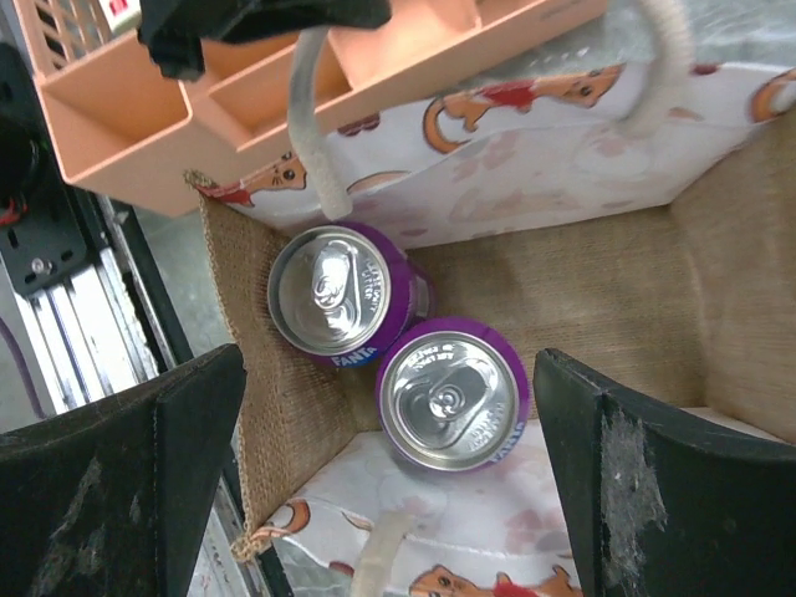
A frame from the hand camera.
Does the canvas bag at 669,297 lie on the left-hand or right-hand side of the gripper?
Right
Left or right of the claw is the purple can at 452,382?
Right
find the forward offset of the canvas bag at 669,297 from the fingertips along the tool axis
9.5 cm
distance camera the purple can at 452,382
19.0 cm
